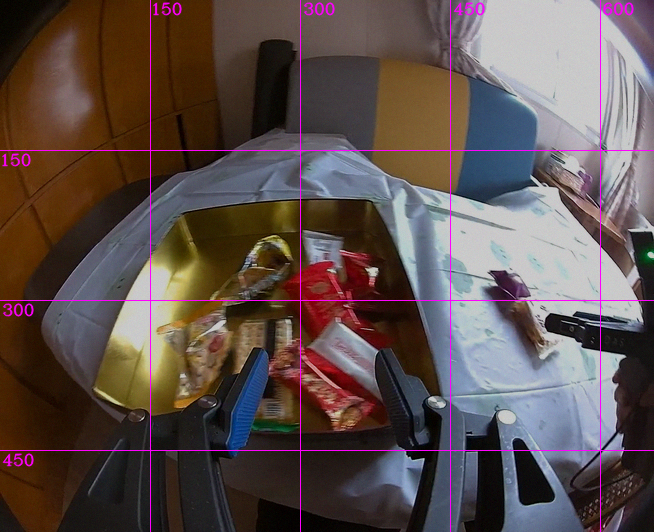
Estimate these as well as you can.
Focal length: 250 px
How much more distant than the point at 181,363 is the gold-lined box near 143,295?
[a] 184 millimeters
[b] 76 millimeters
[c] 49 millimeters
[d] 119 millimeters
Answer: c
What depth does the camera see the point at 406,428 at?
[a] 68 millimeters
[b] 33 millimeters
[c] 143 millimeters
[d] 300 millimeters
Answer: a
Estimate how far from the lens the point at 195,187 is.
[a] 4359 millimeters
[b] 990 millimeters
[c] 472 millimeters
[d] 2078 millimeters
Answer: c
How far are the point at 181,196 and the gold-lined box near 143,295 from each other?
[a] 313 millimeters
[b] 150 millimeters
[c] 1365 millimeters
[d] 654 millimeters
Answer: a
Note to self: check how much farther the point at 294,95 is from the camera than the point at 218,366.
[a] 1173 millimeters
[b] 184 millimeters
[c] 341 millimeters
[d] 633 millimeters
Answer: d
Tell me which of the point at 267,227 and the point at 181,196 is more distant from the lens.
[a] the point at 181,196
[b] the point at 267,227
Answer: a
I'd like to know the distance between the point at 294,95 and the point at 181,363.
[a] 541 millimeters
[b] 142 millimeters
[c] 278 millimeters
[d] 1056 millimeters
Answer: d
